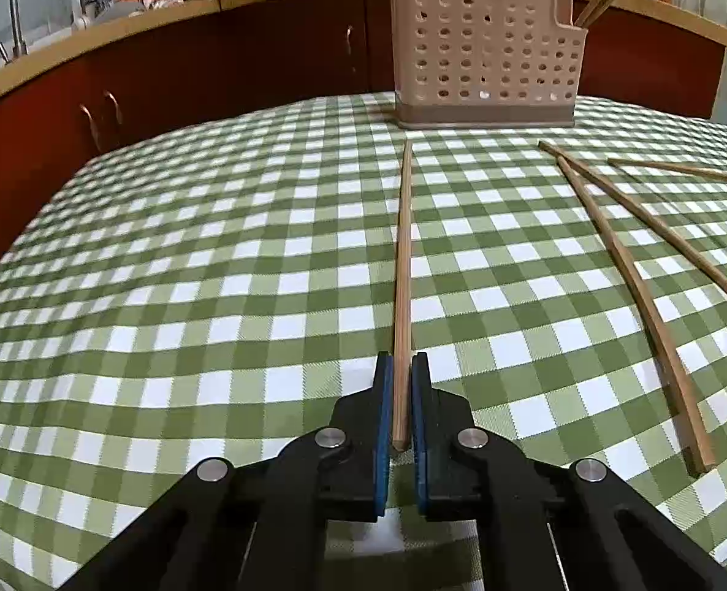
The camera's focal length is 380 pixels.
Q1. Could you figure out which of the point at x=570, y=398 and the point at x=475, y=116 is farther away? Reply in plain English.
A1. When the point at x=570, y=398 and the point at x=475, y=116 are compared by camera distance, the farther is the point at x=475, y=116.

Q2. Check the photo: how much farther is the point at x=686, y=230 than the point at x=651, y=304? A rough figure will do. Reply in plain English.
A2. Seen from the camera, the point at x=686, y=230 lies further off than the point at x=651, y=304 by about 5 centimetres.

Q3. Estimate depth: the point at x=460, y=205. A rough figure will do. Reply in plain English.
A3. The range from the camera to the point at x=460, y=205 is 22 centimetres.

